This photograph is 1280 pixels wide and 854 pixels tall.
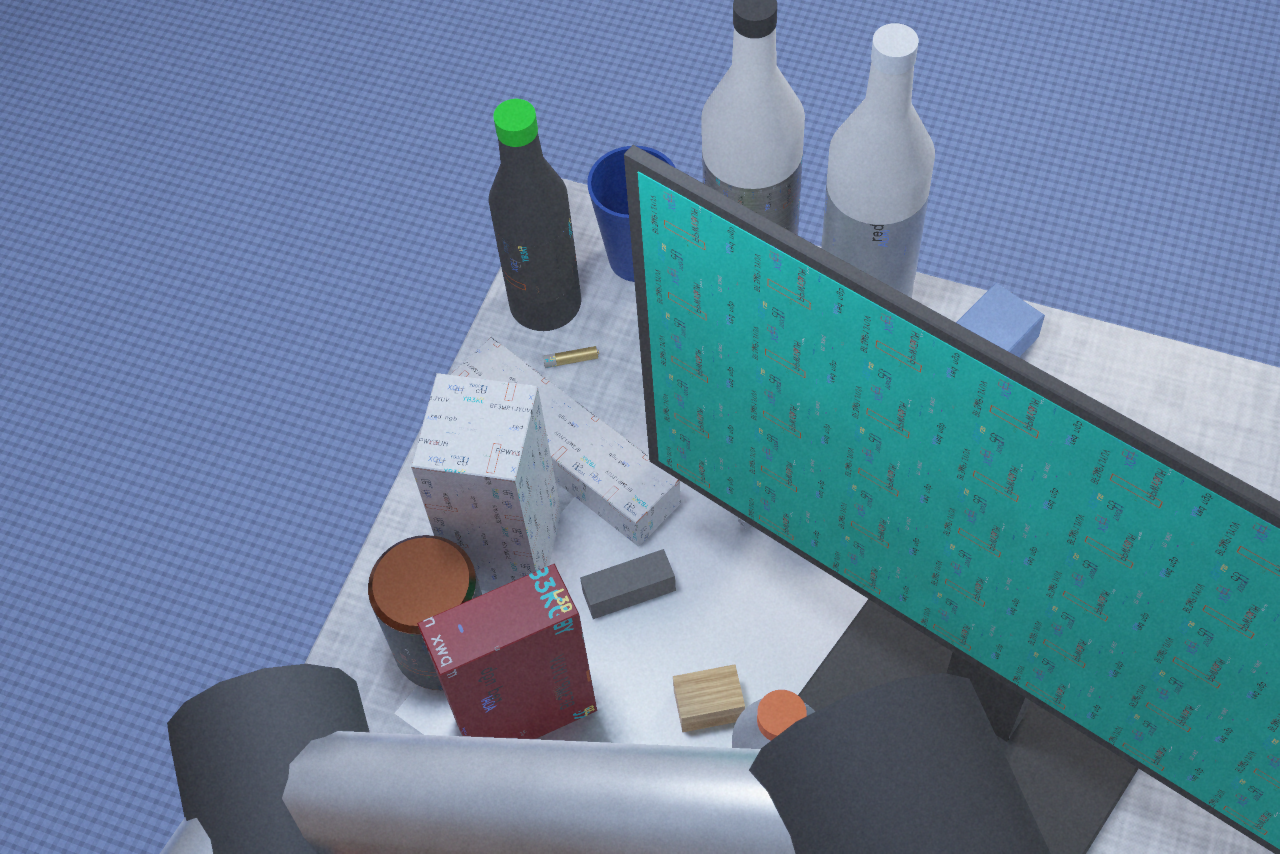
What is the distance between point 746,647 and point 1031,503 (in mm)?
379

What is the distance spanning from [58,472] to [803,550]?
141.1cm

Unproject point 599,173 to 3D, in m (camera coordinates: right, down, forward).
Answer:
(-0.032, -0.201, 1.338)

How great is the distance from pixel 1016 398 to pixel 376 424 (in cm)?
151.4

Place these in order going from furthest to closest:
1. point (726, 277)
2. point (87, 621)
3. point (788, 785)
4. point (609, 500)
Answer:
point (87, 621)
point (609, 500)
point (726, 277)
point (788, 785)

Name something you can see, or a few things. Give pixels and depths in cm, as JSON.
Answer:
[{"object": "bottle", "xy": [881, 170], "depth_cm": 118.6}]

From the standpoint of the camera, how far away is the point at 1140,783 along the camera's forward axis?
1.16 metres

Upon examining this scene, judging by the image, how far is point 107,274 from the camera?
93.98 inches

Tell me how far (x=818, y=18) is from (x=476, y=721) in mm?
1707

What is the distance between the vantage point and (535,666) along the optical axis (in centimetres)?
109.5

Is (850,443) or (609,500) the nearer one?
(850,443)

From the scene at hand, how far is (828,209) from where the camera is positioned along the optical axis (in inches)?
49.47

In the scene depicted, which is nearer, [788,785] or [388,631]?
[788,785]

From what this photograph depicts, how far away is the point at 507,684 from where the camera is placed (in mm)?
1099

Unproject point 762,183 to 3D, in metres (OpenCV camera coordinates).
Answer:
(0.091, -0.180, 1.245)

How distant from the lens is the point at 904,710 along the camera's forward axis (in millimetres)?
636

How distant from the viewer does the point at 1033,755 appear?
3.822ft

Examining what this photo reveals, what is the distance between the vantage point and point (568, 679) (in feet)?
3.73
